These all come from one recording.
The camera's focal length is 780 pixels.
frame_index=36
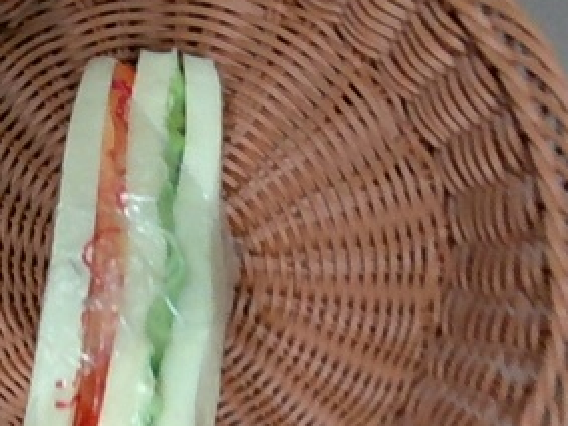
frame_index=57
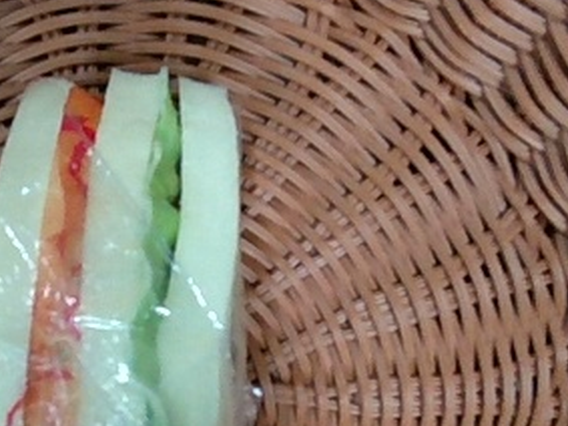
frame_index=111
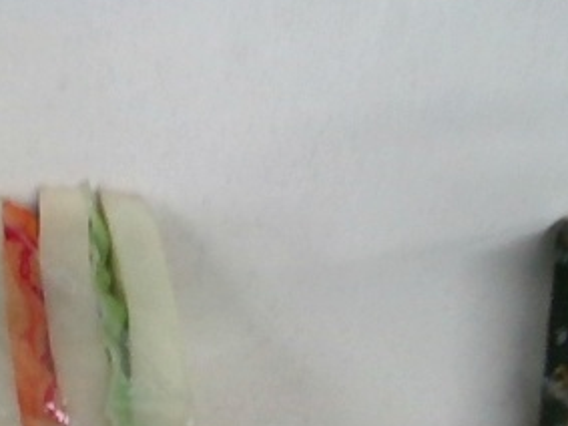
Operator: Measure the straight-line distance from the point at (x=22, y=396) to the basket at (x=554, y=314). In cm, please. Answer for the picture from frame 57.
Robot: approx. 13.1 cm
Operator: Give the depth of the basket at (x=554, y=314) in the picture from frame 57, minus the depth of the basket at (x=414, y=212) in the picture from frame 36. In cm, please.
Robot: -10.0 cm
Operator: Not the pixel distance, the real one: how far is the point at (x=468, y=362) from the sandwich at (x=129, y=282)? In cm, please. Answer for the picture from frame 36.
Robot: approx. 13.6 cm
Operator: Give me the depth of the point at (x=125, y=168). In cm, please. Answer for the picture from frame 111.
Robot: approx. 19.9 cm
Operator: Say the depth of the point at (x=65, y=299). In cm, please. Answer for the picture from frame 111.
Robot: approx. 16.0 cm
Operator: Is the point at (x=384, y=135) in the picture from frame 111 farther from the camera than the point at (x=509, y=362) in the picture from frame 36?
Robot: no
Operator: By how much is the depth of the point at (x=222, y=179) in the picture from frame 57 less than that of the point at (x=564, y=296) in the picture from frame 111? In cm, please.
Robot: 5.4 cm
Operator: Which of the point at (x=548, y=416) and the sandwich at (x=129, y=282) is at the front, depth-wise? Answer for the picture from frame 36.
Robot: the sandwich at (x=129, y=282)
